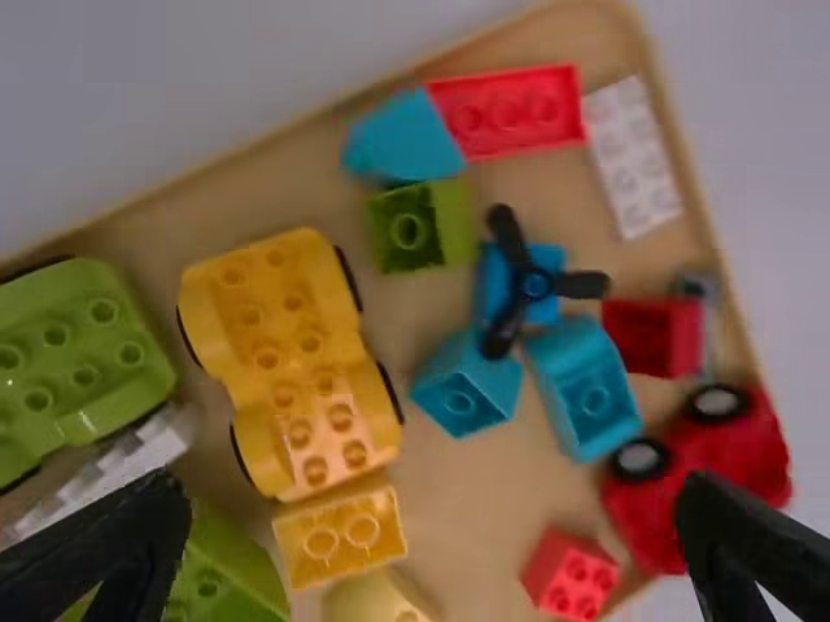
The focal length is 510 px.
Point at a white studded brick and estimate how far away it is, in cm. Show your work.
Position in the image: (634, 156)
Endpoints: (606, 87), (654, 229)
Apparent size = √((654 − 606)² + (229 − 87)²) = 150 px
Real size ≈ 6.6 cm
Depth = focal length × real size ÷ apparent size = 510 × 6.6 ÷ 150 = 22.4 cm
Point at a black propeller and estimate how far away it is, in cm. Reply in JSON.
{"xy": [518, 289], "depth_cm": 20.1}
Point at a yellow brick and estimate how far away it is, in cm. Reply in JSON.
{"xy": [340, 542], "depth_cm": 19.9}
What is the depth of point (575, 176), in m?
0.226
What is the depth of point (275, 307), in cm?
18.2
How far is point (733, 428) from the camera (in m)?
0.234
